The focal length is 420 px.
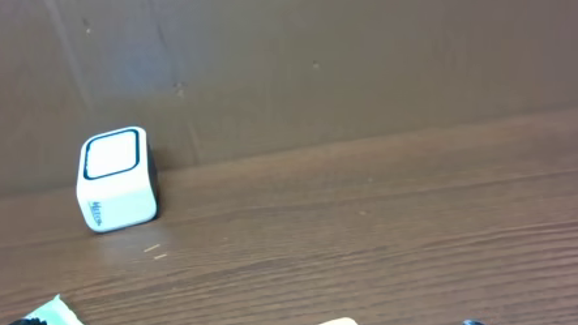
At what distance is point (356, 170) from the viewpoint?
53.7cm

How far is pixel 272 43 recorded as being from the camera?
56.7 cm

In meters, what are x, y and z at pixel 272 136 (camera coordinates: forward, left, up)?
(0.621, 0.026, 0.037)

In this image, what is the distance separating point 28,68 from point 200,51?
25.6cm

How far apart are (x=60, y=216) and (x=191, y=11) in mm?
333

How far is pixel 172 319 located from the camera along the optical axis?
34.5cm

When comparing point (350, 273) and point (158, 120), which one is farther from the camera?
point (158, 120)

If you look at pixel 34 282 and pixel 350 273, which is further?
pixel 34 282

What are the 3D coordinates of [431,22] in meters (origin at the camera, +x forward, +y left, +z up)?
(0.555, -0.174, 0.172)

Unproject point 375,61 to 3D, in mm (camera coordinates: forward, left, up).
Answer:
(576, -110, 130)

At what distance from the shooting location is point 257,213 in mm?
480

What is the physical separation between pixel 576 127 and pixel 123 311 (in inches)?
21.71

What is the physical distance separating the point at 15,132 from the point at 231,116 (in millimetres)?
345

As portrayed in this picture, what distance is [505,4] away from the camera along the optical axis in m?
0.547

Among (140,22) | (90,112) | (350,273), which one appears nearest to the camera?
(350,273)

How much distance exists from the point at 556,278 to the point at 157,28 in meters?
0.513

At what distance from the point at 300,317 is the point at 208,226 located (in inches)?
7.27

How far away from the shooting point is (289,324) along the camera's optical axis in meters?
0.323

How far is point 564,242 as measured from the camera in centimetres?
36.2

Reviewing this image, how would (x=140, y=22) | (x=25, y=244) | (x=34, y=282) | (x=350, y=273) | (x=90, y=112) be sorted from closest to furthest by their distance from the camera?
(x=350, y=273) → (x=34, y=282) → (x=25, y=244) → (x=140, y=22) → (x=90, y=112)

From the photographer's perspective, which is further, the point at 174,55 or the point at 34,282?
the point at 174,55

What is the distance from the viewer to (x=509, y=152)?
0.513m

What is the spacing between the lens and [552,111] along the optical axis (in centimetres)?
59.2
